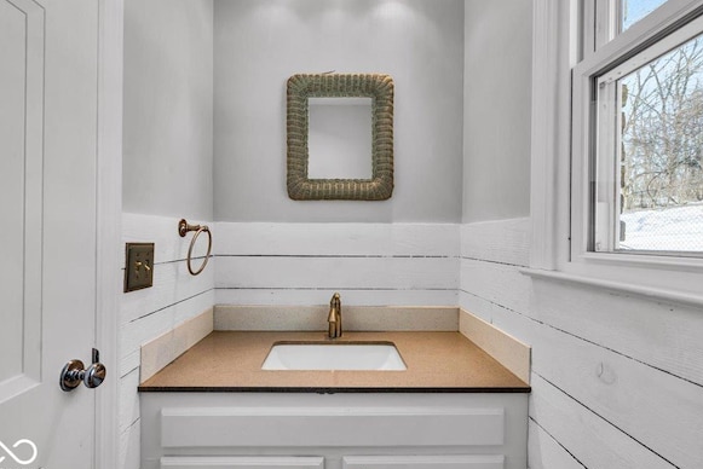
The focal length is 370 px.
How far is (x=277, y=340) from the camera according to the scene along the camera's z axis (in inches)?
55.0

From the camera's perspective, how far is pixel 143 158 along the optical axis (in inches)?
39.0

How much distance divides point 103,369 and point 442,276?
4.02 ft

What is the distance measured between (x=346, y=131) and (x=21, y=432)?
1.32m

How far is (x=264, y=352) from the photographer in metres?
1.26

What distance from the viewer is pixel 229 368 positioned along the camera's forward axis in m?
1.09

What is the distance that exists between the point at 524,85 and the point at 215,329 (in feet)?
4.61

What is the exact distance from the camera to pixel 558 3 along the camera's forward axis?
0.96 meters

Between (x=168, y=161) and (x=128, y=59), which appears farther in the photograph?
(x=168, y=161)

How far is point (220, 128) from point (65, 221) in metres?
0.92

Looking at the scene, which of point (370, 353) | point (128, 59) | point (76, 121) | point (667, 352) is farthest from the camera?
point (370, 353)

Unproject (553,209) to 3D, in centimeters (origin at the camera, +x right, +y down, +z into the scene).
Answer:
(51, -6, 96)

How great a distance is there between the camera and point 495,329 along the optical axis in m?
1.22

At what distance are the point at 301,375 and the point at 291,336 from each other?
41 centimetres

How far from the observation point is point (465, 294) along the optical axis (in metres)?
1.51

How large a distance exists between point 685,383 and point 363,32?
152 cm

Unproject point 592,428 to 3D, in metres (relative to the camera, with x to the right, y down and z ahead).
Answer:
(0.50, 0.40, 0.79)

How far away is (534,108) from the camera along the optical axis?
1.02 metres

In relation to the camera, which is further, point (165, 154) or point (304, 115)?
point (304, 115)

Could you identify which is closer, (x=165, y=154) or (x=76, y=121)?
(x=76, y=121)

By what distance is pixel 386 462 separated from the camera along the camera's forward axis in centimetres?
97

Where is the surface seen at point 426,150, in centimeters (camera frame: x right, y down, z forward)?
(31, -35, 157)

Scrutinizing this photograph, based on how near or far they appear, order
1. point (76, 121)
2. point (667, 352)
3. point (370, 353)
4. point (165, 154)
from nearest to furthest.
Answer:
point (667, 352), point (76, 121), point (165, 154), point (370, 353)
